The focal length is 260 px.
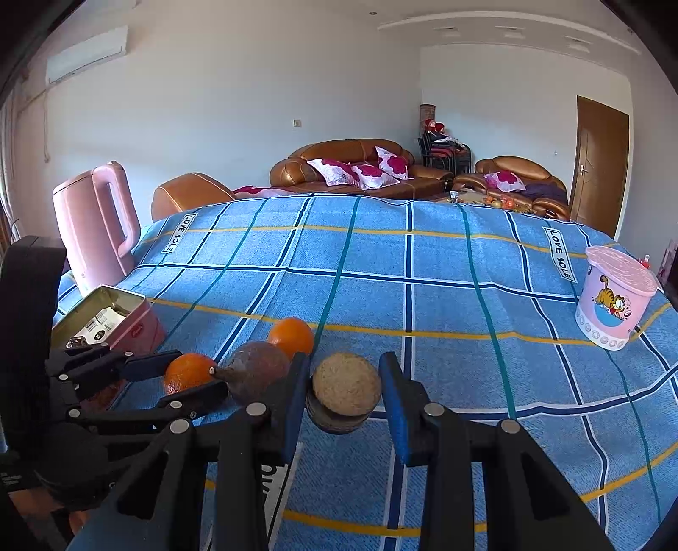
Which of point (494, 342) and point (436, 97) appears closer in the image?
point (494, 342)

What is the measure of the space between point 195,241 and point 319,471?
1.246 feet

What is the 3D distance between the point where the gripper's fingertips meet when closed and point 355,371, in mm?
22

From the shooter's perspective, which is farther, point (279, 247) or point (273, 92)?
point (273, 92)

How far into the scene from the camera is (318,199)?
38.1 cm

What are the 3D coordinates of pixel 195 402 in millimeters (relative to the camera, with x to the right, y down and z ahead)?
(-88, 66, 128)

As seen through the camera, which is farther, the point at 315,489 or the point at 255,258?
the point at 255,258

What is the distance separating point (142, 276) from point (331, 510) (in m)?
0.420

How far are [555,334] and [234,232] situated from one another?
0.437 metres

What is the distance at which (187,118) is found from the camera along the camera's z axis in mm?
1573

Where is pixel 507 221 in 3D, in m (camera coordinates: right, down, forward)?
(0.237, -0.101, 0.308)

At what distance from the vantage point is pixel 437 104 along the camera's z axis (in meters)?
3.219

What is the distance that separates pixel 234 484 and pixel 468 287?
275 mm

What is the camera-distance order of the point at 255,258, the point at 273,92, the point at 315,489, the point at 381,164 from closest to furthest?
the point at 315,489, the point at 255,258, the point at 273,92, the point at 381,164

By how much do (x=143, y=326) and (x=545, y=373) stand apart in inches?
14.18

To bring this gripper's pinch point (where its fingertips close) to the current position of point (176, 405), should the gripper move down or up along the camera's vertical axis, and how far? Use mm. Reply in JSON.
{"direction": "down", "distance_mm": 25}

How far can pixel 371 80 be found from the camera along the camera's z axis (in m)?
2.611

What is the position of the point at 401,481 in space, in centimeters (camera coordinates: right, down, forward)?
(3.4, 10.7, 11.5)

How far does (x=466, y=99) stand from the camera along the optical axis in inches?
112.00

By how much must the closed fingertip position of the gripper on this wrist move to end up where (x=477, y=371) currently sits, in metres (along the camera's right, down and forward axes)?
(0.102, 0.024, 0.044)

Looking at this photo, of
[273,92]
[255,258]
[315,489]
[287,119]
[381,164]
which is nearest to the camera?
[315,489]

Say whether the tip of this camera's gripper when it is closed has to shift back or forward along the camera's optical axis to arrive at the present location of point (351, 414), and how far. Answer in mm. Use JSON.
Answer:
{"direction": "back", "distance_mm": 36}

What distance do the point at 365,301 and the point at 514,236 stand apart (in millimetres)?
231

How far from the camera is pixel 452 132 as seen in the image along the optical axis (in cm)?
329.7

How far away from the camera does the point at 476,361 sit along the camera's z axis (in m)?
0.181

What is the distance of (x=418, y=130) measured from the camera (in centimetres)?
351.9

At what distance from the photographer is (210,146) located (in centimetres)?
184.6
